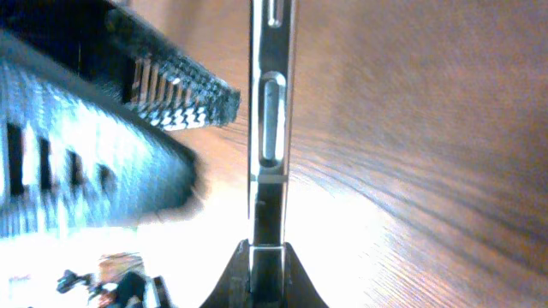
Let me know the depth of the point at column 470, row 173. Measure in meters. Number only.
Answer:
0.124
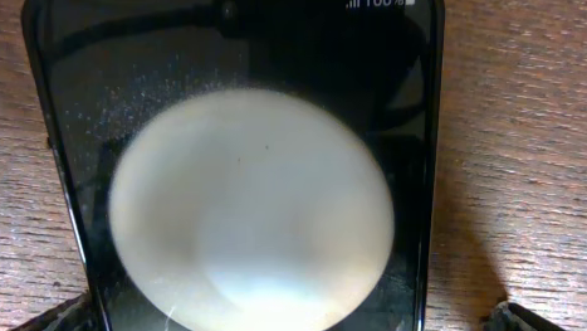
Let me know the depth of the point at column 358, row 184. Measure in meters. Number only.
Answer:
0.079
